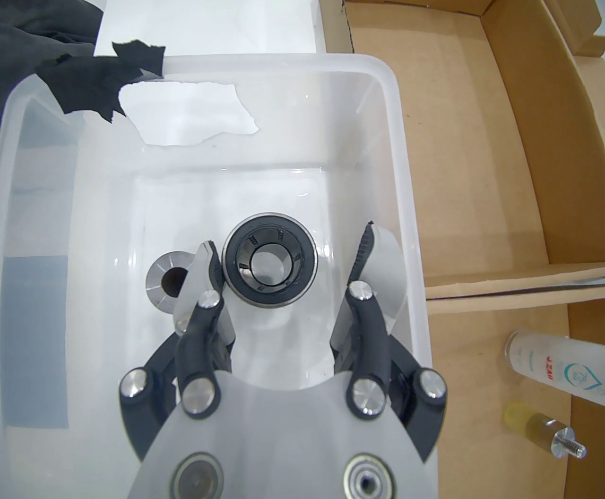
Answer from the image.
the bin at x=398, y=156–the bushing at x=166, y=283 distance: 148 mm
depth of the bushing at x=166, y=283: 137 mm
far object the surface at x=124, y=17 vs the bin at x=398, y=156: the surface at x=124, y=17
